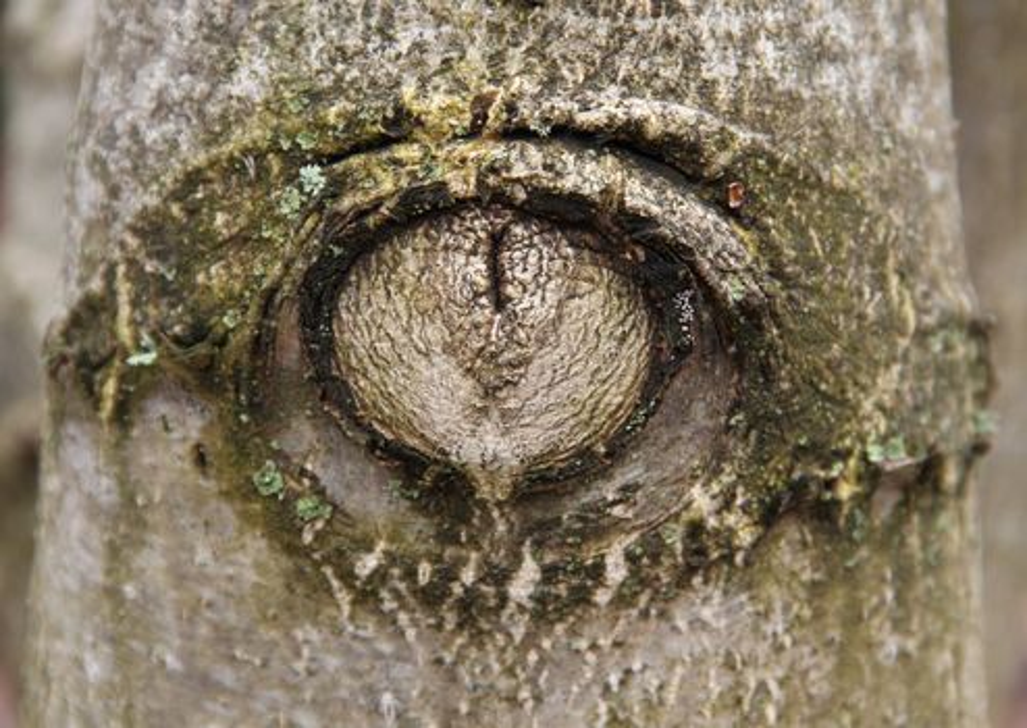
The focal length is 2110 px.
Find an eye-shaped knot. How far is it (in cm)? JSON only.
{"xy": [495, 344], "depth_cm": 44.5}
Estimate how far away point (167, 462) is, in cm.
47.6
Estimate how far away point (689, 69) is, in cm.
45.4
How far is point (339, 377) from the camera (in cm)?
45.9
